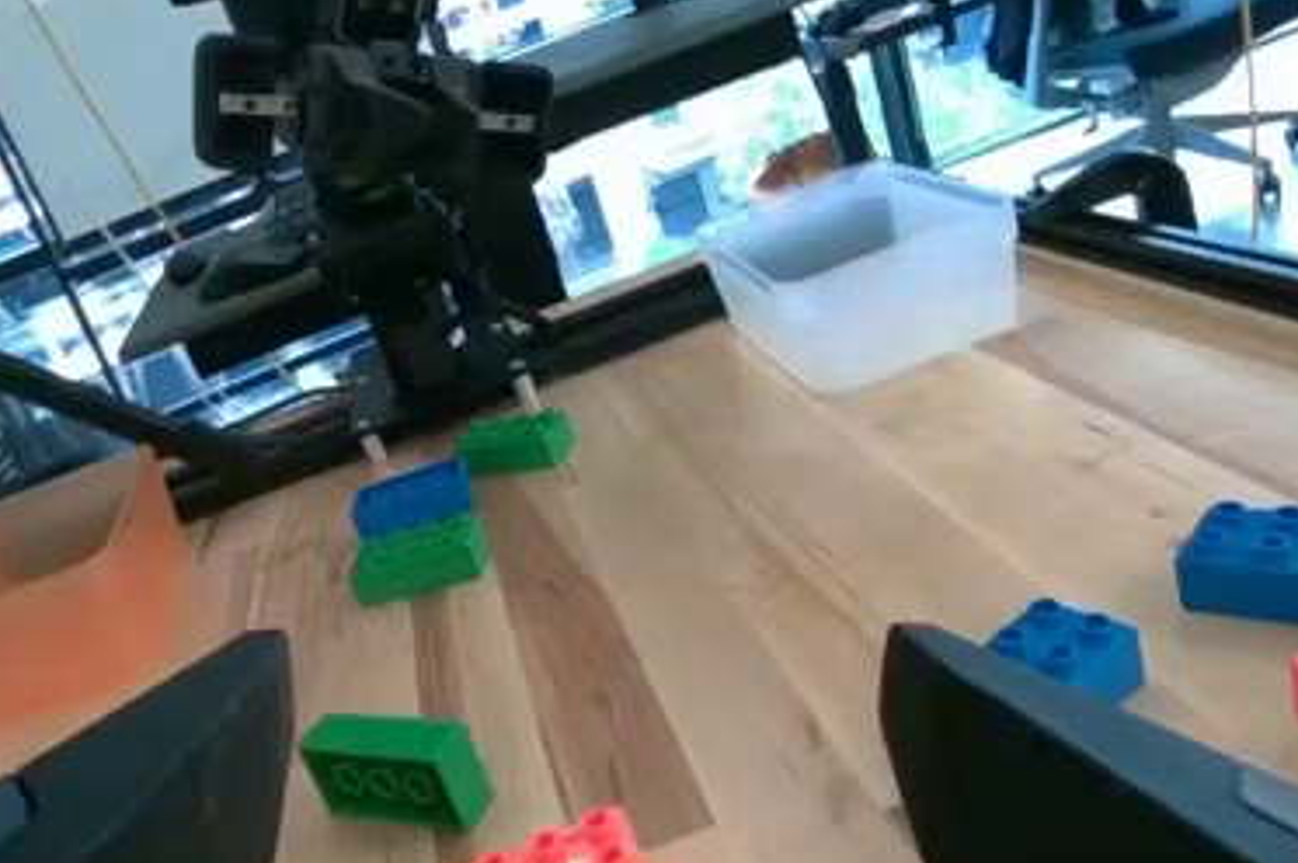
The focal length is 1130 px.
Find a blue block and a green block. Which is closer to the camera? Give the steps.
Blue block: at (1292, 565), depth: about 32.4 cm
Green block: at (394, 767), depth: about 38.2 cm
Compare the depths: 32.4 < 38.2
Closer to the camera: blue block
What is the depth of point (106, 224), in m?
3.29
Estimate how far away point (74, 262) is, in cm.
335.9
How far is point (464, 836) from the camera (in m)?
0.38
